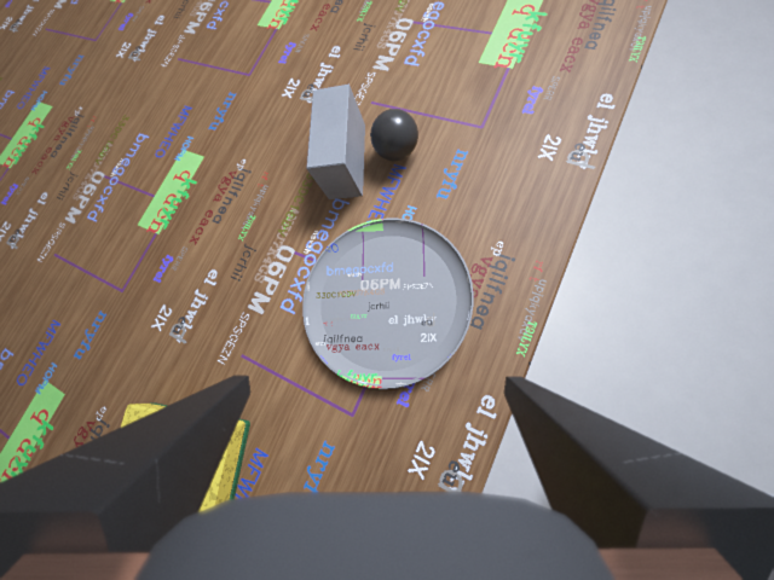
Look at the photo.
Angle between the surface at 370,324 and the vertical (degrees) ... 90
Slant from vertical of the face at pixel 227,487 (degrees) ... 1
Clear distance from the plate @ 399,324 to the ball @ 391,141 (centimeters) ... 5.1
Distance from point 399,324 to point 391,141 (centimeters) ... 14.2
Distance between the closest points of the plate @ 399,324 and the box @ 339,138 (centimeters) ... 3.0
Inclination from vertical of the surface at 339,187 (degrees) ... 0
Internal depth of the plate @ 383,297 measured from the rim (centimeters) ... 0.7
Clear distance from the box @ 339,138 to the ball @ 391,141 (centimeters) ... 1.2
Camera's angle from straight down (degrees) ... 20
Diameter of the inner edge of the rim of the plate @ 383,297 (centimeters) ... 13.0
